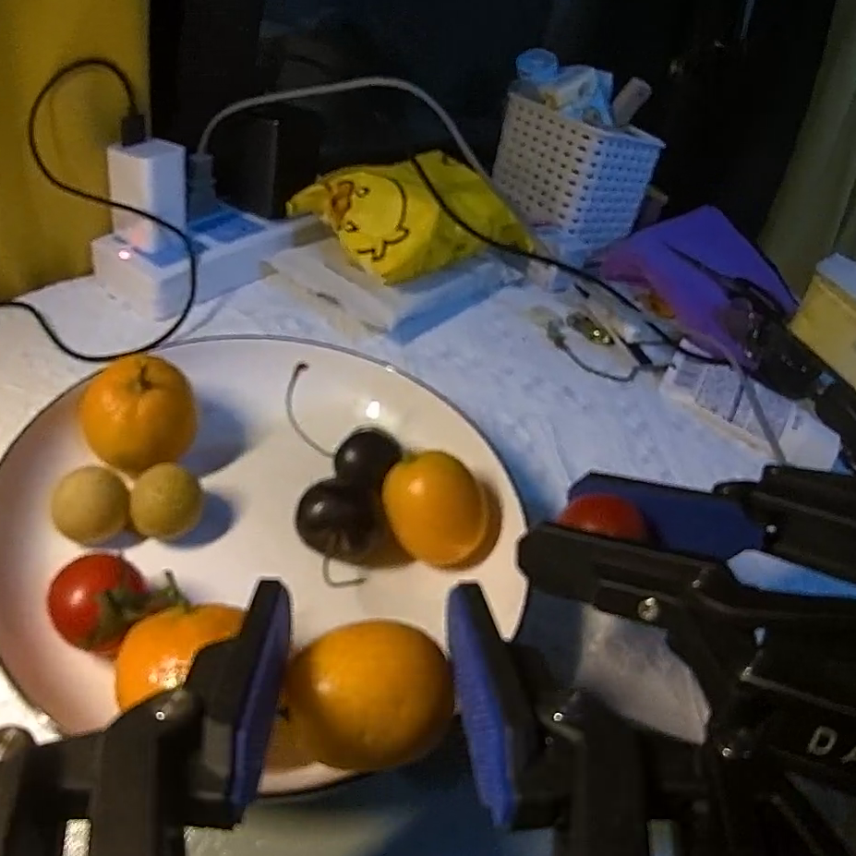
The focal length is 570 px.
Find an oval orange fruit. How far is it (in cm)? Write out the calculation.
Pixel: (432, 508)
Endpoints: (435, 450), (441, 568)
Apparent span = √((441 - 435)² + (568 - 450)²) = 118 px
Real span ≈ 3.8 cm
Depth = focal length · real span / apparent span = 570 · 3.8 / 118 = 18.4 cm
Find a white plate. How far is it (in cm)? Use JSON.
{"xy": [18, 489], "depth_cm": 16.2}
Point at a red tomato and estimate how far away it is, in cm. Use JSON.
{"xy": [604, 512], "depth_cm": 13.9}
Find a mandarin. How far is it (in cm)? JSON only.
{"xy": [169, 658], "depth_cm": 11.2}
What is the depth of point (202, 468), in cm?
20.4
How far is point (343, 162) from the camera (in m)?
0.32
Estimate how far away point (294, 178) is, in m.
0.30
